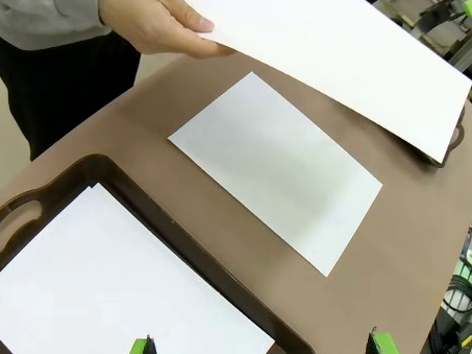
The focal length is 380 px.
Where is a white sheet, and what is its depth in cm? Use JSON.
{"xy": [94, 284], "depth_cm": 40.2}
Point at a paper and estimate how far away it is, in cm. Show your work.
Pixel: (249, 140)
Edge pixels: (209, 104), (354, 230)
Size in pixels = √((354 - 209)² + (230 - 104)²) = 192 px
Real size ≈ 29.2 cm
Depth = focal length · real size / size in pixels = 380 · 29.2 / 192 = 57.8 cm
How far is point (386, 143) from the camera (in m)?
0.657
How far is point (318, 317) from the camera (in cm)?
48.9
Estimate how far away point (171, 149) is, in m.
0.502
